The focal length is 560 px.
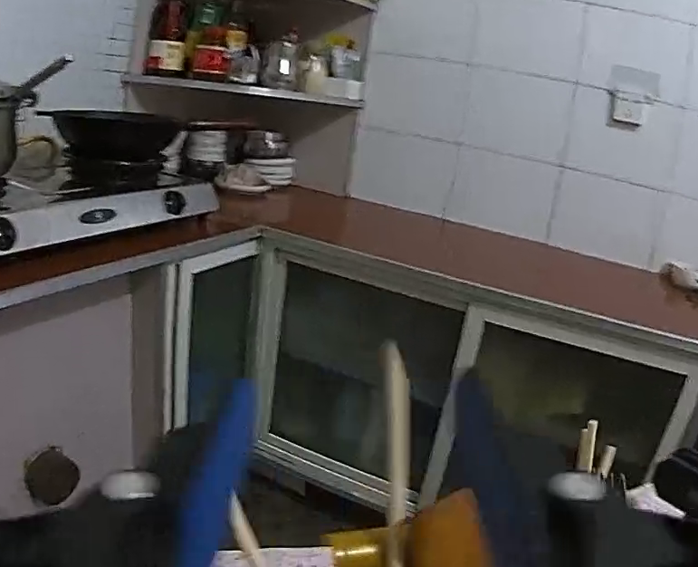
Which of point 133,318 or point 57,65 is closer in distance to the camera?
point 57,65

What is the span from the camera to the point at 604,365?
1061 millimetres

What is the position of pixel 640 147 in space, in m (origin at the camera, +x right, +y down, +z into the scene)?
(0.832, -0.373, 1.399)

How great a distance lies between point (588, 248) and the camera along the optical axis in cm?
153.6

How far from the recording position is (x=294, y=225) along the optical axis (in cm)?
134.5

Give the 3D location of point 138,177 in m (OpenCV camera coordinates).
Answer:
(-0.458, -0.224, 1.133)

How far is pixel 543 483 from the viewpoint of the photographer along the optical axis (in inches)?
3.67

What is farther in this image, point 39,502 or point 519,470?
point 39,502

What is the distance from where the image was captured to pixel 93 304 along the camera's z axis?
3.190 feet

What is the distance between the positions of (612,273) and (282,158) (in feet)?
3.541

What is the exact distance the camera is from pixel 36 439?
90.3 cm

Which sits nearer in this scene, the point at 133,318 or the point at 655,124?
the point at 133,318

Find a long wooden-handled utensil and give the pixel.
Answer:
(395,510)

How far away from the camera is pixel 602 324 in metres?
1.014

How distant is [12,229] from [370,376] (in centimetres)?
87.2

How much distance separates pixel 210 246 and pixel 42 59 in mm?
700

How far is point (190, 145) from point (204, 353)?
2.389 ft

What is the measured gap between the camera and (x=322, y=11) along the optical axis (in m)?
1.639
